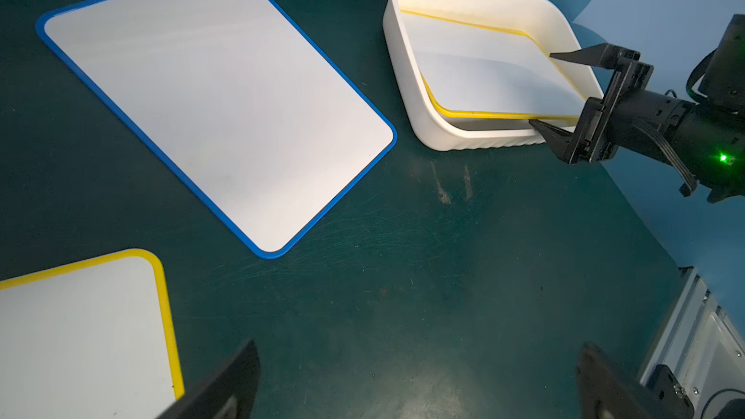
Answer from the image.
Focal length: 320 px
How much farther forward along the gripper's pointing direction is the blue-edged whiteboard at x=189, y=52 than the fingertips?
roughly 28.1 centimeters

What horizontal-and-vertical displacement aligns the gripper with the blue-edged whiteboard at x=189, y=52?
left 23.3 centimeters, then up 3.4 centimeters

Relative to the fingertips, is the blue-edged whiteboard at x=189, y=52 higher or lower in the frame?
higher

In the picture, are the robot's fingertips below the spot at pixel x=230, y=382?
no

